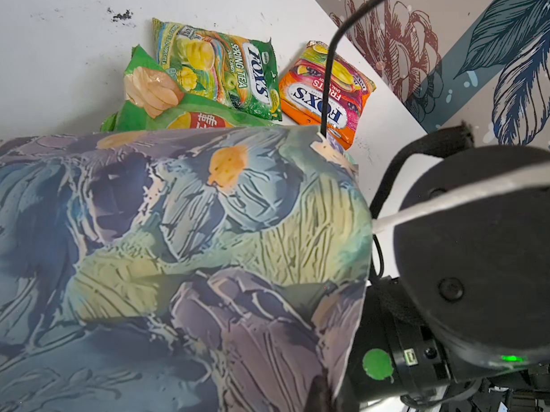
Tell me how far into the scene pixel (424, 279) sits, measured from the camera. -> 8.3 centimetres from the camera.
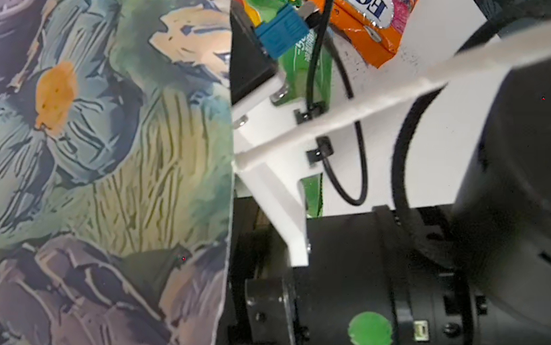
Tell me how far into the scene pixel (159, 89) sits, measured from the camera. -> 14.2 centimetres from the camera.
